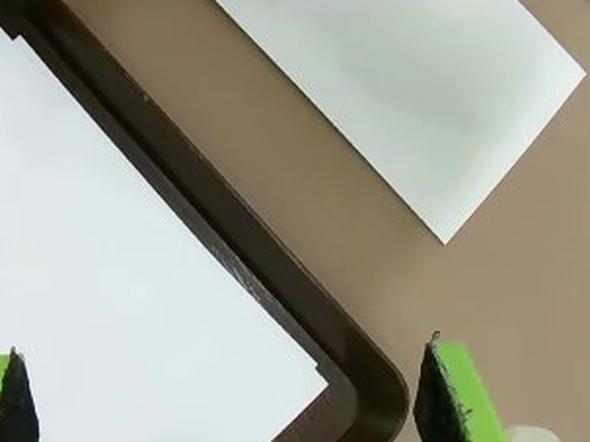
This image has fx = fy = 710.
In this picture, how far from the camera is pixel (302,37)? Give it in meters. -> 0.482
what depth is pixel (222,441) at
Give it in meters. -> 0.400
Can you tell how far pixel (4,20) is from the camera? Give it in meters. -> 0.419
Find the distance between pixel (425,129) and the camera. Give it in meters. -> 0.493
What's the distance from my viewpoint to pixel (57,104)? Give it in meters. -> 0.418
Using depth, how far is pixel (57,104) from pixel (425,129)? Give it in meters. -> 0.253
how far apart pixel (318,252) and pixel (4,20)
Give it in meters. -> 0.255
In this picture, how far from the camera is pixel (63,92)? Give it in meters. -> 0.421
